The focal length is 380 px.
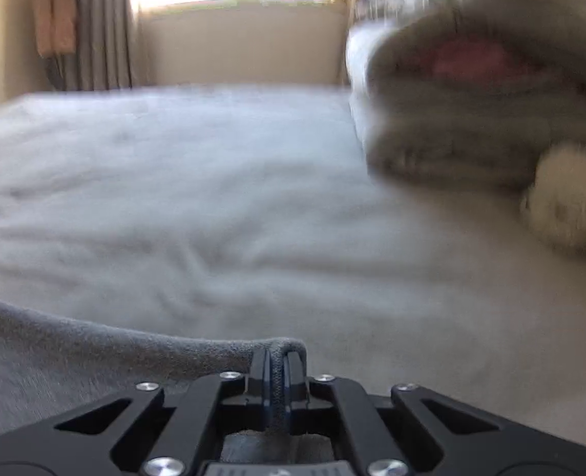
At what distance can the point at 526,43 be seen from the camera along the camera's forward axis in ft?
1.274

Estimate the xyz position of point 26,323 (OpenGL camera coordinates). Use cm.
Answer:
(-15.0, -4.5, -17.2)

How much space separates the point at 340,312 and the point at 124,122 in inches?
30.49

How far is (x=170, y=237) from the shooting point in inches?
13.31

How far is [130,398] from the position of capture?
0.076 m

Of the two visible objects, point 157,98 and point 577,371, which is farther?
point 157,98

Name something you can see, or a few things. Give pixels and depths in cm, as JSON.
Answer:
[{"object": "grey garment", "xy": [16, 372], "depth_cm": 15.1}, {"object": "bed", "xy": [221, 194], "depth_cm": 42.9}]

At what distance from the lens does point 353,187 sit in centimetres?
45.5

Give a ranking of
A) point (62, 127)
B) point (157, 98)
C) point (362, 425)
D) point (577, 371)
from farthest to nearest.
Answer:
point (157, 98) → point (62, 127) → point (577, 371) → point (362, 425)

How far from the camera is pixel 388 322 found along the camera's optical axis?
0.247 m

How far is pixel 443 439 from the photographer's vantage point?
0.061m

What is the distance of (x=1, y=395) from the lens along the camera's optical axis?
0.139 metres

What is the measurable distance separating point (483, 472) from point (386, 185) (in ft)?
1.418

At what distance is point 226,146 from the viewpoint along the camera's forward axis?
603 mm

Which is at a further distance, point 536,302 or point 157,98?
point 157,98

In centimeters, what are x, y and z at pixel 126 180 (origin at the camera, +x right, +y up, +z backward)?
(-22.1, 8.0, -47.0)

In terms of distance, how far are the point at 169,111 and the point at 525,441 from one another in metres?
0.990
